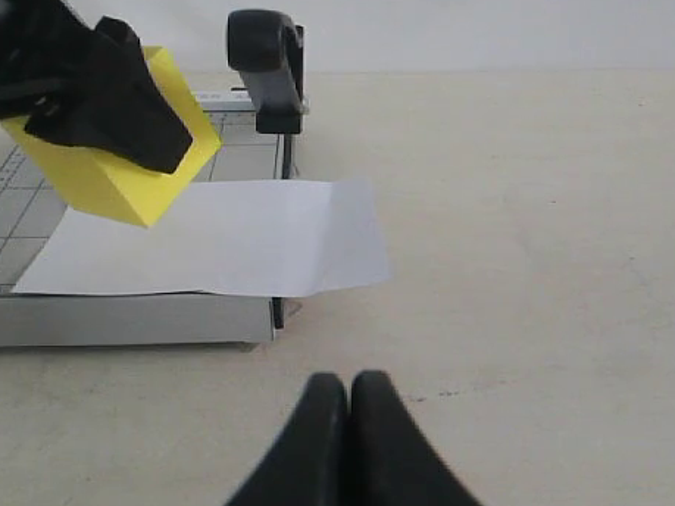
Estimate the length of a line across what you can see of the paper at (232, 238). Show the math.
Actual size ≈ 18.0 cm
Endpoints: (52, 238), (381, 238)
Size in the image = 381 - 52 = 329 px
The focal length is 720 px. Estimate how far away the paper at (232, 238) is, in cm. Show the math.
Distance from the camera = focal length · actual size / size in the image = 720 · 18.0 / 329 = 39.4 cm
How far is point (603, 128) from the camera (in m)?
0.58
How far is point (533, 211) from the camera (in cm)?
48.6
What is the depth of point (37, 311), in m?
0.36
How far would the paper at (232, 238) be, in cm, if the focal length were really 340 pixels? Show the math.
Distance from the camera = focal length · actual size / size in the image = 340 · 18.0 / 329 = 18.6 cm
